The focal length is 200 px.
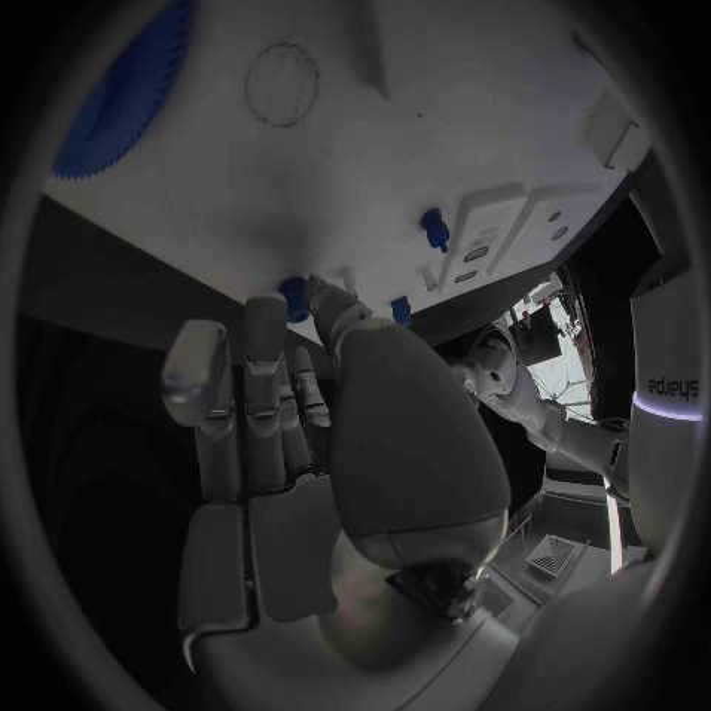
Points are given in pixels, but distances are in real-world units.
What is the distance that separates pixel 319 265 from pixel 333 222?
0.032 meters

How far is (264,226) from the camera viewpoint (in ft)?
0.272

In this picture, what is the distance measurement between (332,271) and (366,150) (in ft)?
0.249

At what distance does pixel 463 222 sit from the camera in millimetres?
112

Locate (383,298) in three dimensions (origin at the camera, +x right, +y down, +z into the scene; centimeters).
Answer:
(2.9, -4.8, 20.2)

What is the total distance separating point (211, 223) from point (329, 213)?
57 mm

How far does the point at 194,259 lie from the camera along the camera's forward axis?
0.079m

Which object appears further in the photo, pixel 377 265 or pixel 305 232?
pixel 377 265

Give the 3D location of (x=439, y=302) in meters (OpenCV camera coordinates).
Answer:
(0.118, -0.059, 0.262)

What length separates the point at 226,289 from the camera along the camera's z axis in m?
0.110

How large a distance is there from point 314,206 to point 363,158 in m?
0.029

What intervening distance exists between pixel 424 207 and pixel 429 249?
44mm

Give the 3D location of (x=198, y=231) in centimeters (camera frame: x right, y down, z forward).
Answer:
(-7.2, -4.6, 6.8)

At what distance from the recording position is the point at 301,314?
130 millimetres

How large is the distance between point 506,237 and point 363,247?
13.8cm

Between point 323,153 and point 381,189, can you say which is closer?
point 323,153

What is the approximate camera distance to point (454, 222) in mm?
118

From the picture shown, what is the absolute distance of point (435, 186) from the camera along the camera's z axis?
0.089m

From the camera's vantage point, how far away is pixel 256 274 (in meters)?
0.111

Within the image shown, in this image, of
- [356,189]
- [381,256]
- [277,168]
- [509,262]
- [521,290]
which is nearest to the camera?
[277,168]

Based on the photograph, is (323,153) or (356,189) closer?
(323,153)

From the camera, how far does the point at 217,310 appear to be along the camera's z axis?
129mm

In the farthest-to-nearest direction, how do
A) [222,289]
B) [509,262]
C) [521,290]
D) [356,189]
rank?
[521,290], [509,262], [222,289], [356,189]
